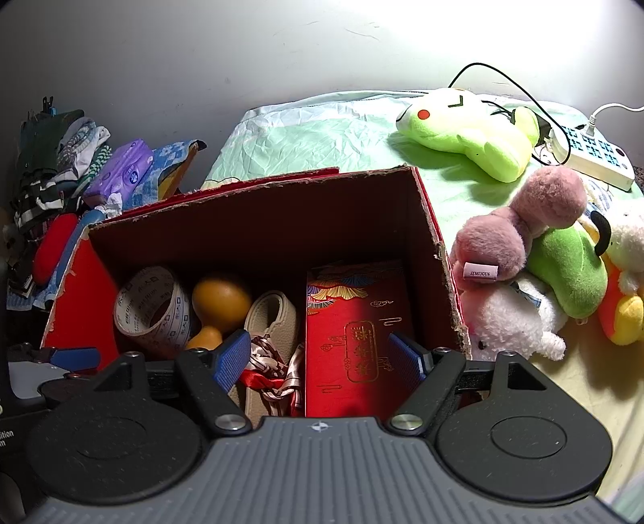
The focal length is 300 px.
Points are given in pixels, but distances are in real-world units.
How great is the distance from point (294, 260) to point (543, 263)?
0.231 meters

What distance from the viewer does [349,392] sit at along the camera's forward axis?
0.198 meters

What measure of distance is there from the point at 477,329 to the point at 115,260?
1.124 ft

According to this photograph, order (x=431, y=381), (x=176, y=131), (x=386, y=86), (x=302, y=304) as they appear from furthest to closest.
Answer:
(x=176, y=131) → (x=386, y=86) → (x=302, y=304) → (x=431, y=381)

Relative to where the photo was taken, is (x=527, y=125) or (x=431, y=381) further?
(x=527, y=125)

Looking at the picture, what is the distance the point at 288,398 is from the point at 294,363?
30 millimetres

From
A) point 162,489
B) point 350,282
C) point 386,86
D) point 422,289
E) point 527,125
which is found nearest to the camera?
point 162,489

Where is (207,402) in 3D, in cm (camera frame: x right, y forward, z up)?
(-2.8, 6.5, -3.5)

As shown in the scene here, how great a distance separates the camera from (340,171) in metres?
0.409

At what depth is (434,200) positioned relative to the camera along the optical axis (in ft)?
1.146

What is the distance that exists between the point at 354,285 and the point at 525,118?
1.151 feet

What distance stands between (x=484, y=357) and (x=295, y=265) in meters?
0.182

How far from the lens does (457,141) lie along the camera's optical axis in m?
0.342

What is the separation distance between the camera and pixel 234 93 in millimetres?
574

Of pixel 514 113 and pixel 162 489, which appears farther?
pixel 514 113

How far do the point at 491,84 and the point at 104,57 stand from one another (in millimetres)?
898

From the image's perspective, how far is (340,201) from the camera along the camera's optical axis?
0.217m

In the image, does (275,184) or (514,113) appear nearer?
(275,184)

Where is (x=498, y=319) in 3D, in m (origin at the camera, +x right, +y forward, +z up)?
(0.126, 0.183, -0.041)

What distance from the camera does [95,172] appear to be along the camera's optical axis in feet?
1.719

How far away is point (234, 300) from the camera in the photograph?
0.259m

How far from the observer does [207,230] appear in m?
0.239

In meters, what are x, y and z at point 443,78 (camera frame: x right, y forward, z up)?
(0.254, 0.496, 0.376)
